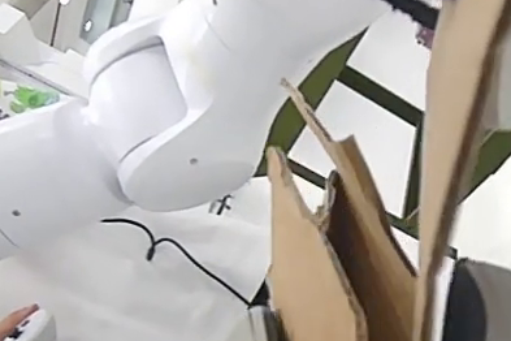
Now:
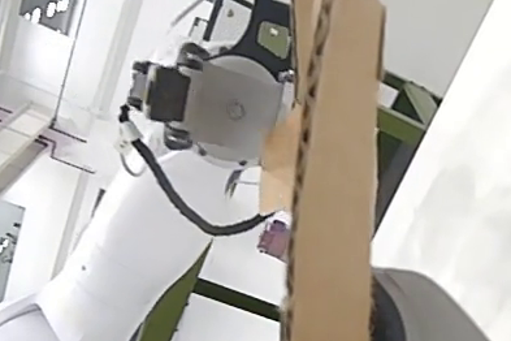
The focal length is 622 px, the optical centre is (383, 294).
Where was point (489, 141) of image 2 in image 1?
out of view
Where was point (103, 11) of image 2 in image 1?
out of view
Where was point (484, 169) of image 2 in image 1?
out of view
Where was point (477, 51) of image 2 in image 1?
out of view
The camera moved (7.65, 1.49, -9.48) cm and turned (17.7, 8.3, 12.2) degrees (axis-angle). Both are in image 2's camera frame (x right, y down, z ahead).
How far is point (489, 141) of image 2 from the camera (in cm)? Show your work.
Match in image 1: out of view, so can't triangulate
Estimated depth: about 49.4 cm
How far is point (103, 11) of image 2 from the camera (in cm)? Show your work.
Match in image 1: out of view, so can't triangulate
Estimated depth: about 552.2 cm
